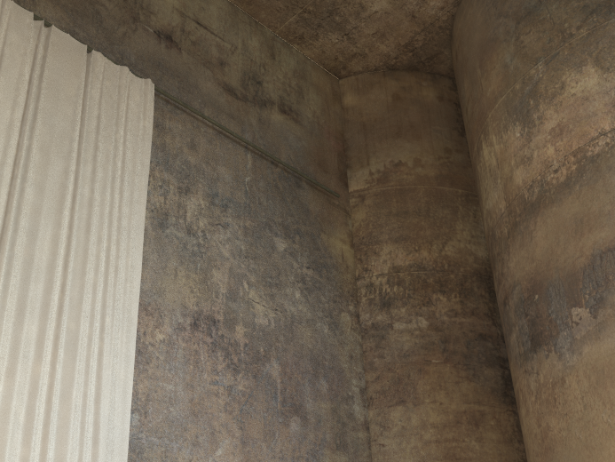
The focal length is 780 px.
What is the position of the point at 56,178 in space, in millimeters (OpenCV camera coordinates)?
(-2707, -570, 8334)

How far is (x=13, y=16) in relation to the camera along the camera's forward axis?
8.95 metres

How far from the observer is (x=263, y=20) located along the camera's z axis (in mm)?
13189

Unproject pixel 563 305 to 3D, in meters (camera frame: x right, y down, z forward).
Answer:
(2.93, 0.86, 9.15)

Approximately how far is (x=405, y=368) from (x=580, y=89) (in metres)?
4.25

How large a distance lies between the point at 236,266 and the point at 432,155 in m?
4.64

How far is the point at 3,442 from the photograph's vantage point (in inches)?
257

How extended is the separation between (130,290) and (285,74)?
5.89 metres

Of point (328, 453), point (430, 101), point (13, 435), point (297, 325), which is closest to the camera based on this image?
point (13, 435)

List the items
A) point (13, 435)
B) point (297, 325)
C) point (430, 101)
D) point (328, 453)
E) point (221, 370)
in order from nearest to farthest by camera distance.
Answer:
point (13, 435) < point (221, 370) < point (328, 453) < point (297, 325) < point (430, 101)

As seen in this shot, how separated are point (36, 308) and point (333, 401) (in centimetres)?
441

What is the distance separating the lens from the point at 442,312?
11.5 metres

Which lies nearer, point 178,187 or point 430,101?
point 178,187

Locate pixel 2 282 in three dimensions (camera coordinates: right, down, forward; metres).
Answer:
(-2.89, 0.48, 7.20)

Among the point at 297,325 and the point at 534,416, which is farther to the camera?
the point at 297,325

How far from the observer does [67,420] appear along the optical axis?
710cm

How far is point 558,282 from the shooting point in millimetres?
9313

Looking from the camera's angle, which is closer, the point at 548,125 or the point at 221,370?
the point at 221,370

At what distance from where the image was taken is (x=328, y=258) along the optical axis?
11.7 m

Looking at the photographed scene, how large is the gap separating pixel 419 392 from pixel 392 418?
0.53 metres

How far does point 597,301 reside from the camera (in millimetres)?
8746

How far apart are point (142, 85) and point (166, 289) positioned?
9.11 ft

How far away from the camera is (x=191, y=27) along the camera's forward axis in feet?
38.4
